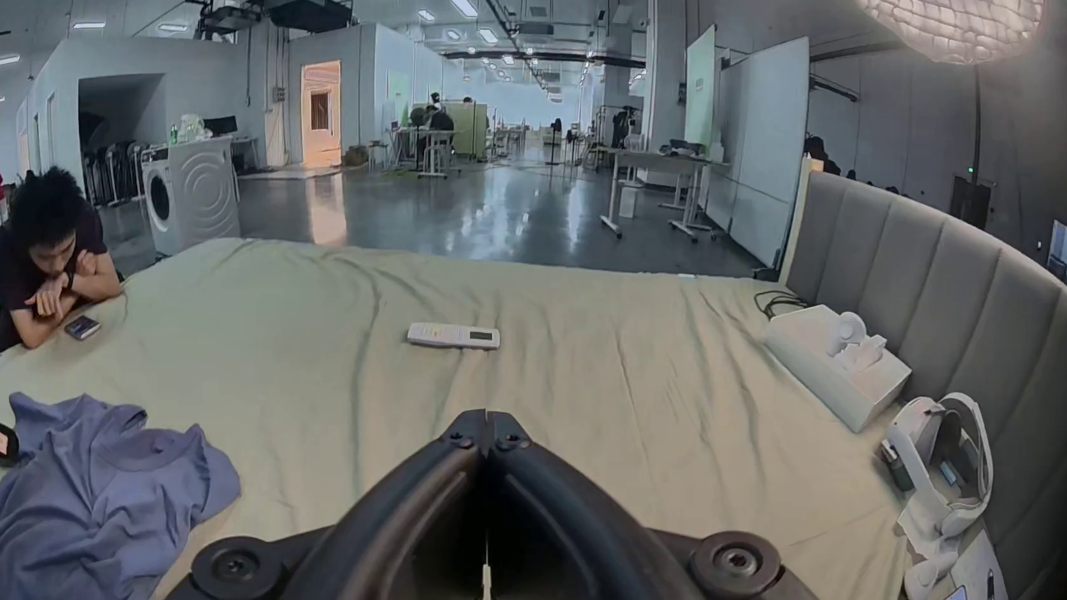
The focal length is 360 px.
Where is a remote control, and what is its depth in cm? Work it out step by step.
Location: (434, 335)
Edge pixels: (408, 332), (499, 341)
Apparent span = √((499 − 408)² + (341 − 332)²) = 91 px
True span ≈ 15.8 cm
Distance from the camera = focal length × true span ÷ apparent span = 360 × 15.8 ÷ 91 = 62.5 cm
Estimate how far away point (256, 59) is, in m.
5.703
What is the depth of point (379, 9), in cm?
621.8
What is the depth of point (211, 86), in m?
5.243
